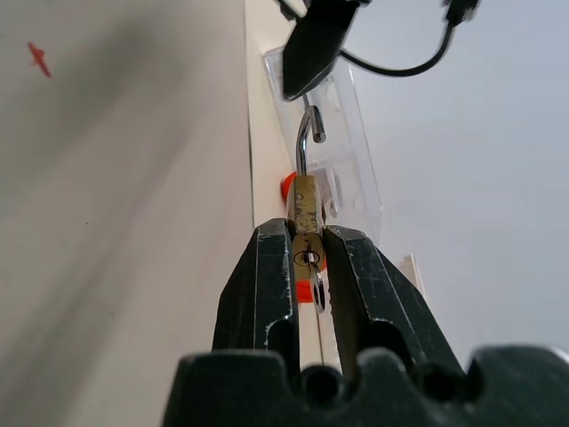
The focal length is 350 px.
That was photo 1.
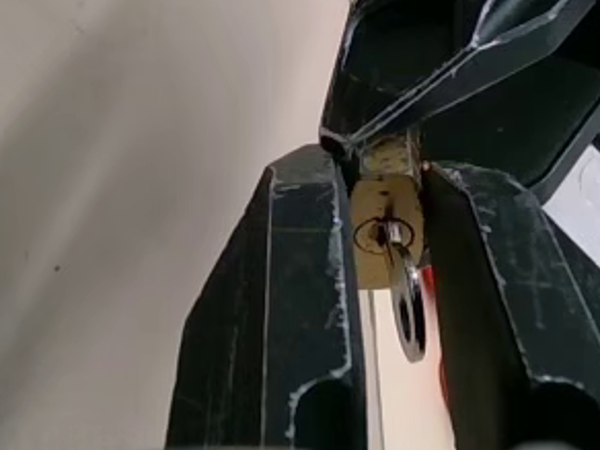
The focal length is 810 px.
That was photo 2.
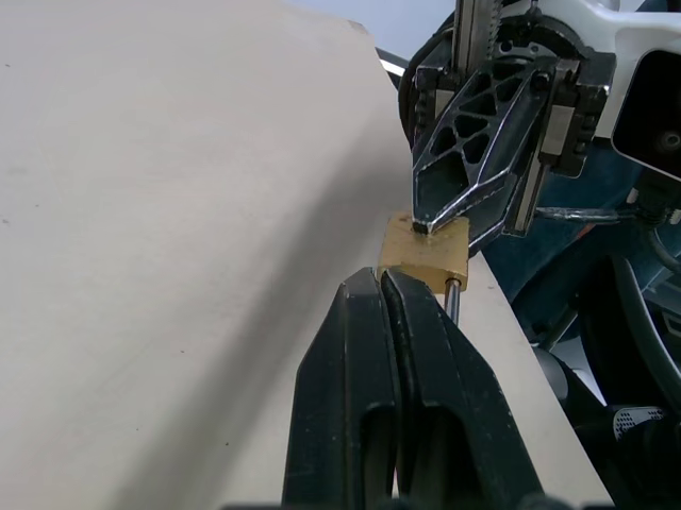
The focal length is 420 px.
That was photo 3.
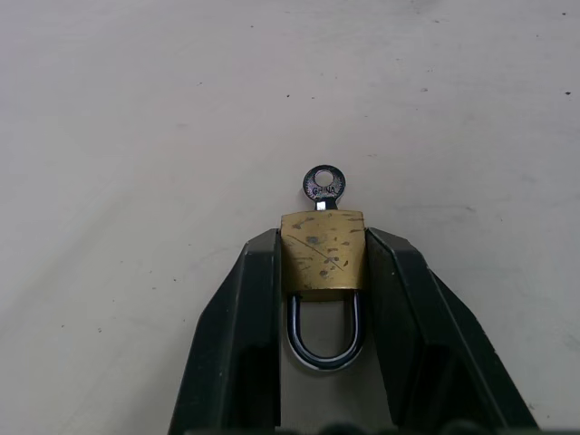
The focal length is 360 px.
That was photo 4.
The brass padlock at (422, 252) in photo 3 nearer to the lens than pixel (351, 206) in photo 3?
yes
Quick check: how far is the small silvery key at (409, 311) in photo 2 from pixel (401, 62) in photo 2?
3.1 cm
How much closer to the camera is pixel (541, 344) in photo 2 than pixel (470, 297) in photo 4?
2.1 cm
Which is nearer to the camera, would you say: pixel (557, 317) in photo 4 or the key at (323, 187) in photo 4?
pixel (557, 317) in photo 4
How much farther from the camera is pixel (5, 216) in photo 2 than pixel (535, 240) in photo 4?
7.3 cm
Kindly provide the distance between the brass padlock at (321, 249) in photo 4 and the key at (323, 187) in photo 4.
2.3 cm
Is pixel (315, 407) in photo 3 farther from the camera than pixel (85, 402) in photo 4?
no
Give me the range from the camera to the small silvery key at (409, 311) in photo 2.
10.1 cm
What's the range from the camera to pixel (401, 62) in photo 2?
9.5 cm
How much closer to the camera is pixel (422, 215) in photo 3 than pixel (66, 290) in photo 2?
6.8 cm
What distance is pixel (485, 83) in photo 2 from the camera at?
9.4 cm
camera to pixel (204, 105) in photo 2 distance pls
24.1 cm
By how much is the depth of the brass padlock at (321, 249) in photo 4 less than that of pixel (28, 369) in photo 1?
4.1 cm
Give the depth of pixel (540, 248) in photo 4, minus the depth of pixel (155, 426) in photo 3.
-7.4 cm
